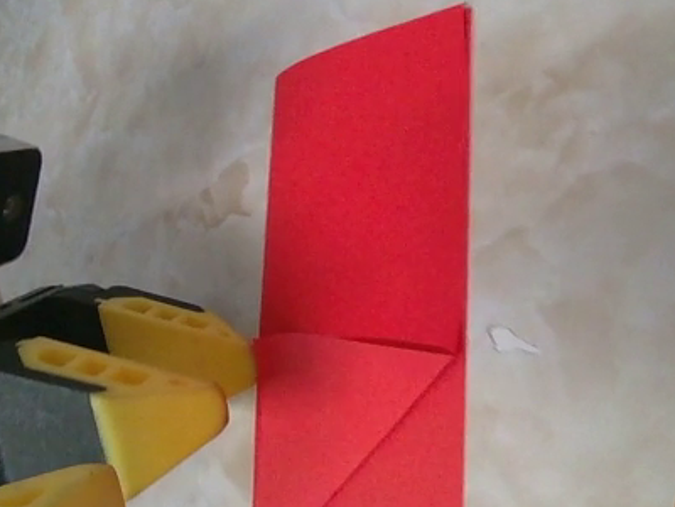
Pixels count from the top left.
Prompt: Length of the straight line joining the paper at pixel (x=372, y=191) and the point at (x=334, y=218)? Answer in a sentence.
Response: It's about 2.0 cm.

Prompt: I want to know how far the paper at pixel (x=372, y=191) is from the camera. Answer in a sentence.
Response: I'd say 22.6 cm.

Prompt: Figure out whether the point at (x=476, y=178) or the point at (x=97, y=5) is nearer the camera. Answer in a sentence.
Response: That would be the point at (x=476, y=178).

